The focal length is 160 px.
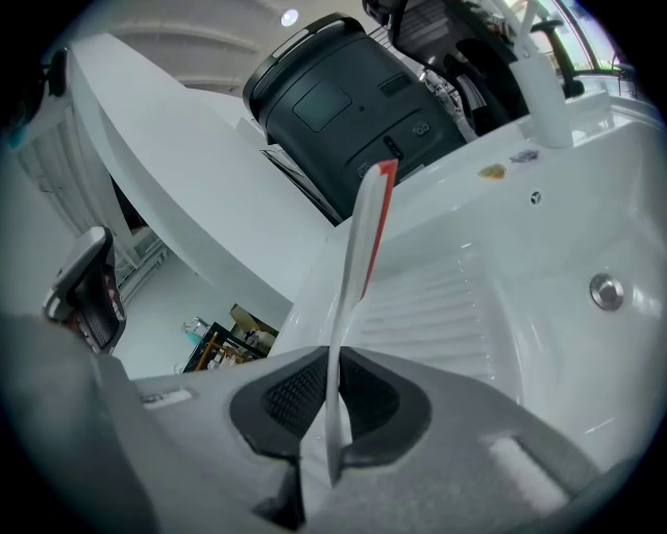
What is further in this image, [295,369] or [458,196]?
[458,196]

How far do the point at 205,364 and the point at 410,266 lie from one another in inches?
50.23

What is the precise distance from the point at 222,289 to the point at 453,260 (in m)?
0.433

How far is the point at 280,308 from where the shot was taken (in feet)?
0.865

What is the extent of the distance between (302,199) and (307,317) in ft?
0.882

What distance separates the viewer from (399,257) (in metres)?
0.216

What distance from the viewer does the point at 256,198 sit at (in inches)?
10.12

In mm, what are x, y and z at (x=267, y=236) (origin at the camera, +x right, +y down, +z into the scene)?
(-112, -52, 250)

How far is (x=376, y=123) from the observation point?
367 mm

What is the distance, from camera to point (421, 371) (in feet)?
0.207

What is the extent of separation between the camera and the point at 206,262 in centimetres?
24.3

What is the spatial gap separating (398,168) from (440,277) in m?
0.426

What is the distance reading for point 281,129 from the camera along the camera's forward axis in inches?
16.43

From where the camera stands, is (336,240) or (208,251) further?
(336,240)

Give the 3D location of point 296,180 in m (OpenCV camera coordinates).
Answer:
(-0.219, -0.499, 0.833)

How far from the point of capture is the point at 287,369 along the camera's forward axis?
70 mm

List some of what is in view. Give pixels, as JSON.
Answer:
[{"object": "squeegee", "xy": [359, 240]}]

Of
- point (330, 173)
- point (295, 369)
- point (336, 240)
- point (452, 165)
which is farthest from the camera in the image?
point (330, 173)
